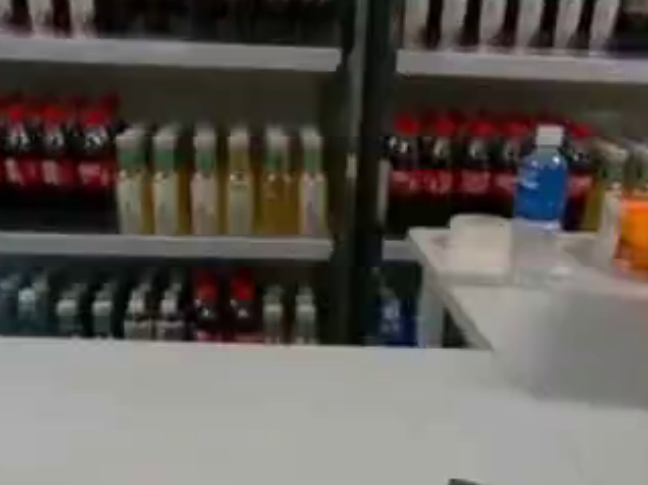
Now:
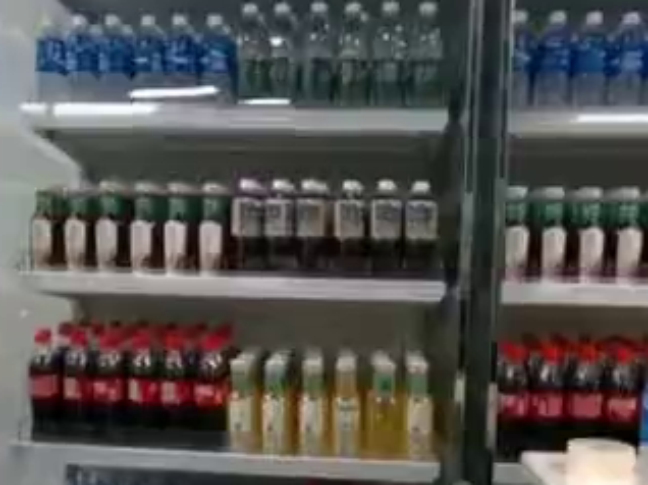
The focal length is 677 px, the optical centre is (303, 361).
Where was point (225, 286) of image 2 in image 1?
[103, 51]
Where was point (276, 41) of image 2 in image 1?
out of view
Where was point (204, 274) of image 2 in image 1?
[78, 35]
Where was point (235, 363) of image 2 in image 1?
[121, 140]
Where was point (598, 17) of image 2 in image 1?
out of view
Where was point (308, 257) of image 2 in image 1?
[193, 18]
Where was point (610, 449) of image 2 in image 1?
[488, 224]
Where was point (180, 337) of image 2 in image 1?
[59, 110]
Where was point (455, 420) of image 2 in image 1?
[347, 198]
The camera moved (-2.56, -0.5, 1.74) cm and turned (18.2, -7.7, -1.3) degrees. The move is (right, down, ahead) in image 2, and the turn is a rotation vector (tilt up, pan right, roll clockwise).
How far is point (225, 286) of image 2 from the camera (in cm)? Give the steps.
In image 1: (103, 51)
Lens distortion: small
With the camera's turn undone = (103, 51) rotated by (-18.2, 7.7, 1.3) degrees = (216, 287)
Disparity in x = 216 - 225 = -9 px, too small to triangulate
Depth ~ 136.7 cm
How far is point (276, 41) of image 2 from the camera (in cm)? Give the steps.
In image 1: out of view, so can't triangulate
Depth ~ 140.2 cm
